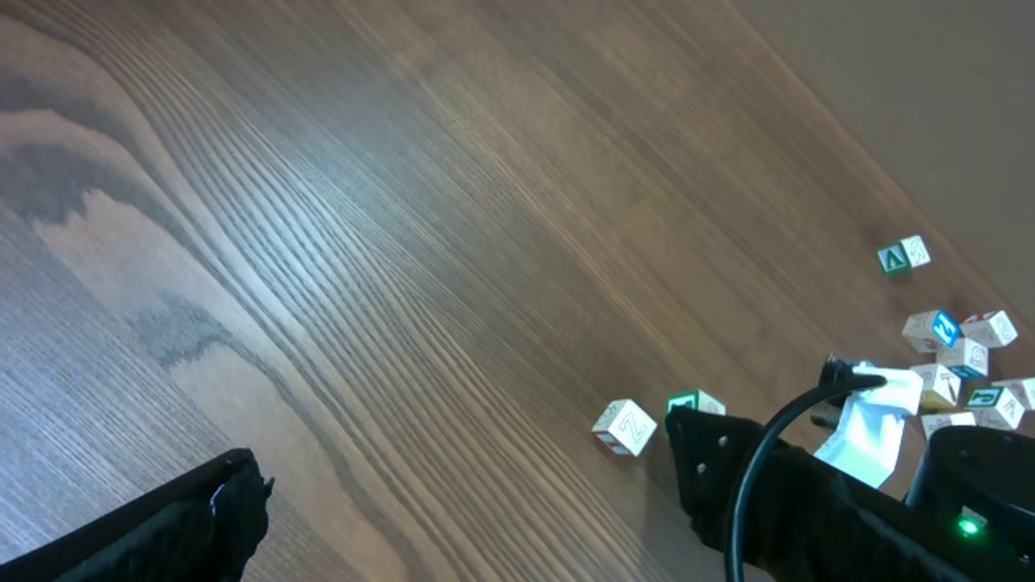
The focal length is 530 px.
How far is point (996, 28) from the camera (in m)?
0.454
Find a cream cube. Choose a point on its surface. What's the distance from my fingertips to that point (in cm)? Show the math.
Where the fingertips would meet: pixel (513, 477), depth ~ 9.5 cm
Cream cube: pixel (623, 427), depth ~ 37.7 cm
Ahead = object depth - fingertip depth = 37.7 - 9.5 = 28.2 cm
Right of the fingertips ~ 7.6 cm
Down from the fingertips ~ 6.4 cm
Straight-line distance = sqrt(ahead**2 + right**2 + down**2) = sqrt(28.2**2 + 7.6**2 + 6.4**2) = 29.9 cm
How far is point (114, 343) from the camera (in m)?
0.323
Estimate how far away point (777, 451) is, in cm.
27.2
